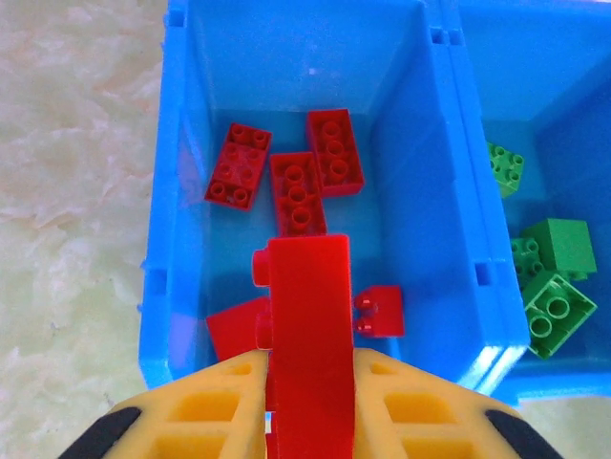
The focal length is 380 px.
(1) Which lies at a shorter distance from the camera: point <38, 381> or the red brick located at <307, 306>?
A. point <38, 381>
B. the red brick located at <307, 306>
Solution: B
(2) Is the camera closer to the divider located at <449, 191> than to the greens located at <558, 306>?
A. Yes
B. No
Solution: A
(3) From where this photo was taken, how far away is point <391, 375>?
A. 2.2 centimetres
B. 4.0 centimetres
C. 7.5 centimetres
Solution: C
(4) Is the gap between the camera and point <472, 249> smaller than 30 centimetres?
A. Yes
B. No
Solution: A
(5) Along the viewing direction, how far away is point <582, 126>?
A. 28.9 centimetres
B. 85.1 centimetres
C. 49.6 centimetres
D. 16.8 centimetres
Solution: A
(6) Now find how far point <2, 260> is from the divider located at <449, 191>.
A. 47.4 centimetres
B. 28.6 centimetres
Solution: B
